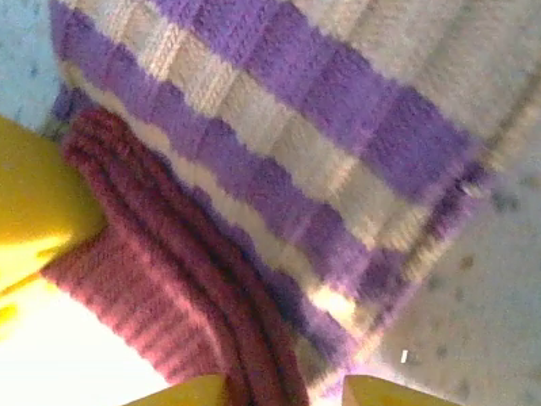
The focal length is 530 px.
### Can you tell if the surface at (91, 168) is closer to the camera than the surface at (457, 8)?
no

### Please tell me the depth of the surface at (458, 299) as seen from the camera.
8.8 cm

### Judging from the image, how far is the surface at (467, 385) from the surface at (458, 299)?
1.7 cm

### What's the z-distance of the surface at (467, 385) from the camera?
9.2 cm

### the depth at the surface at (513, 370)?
8.7 cm

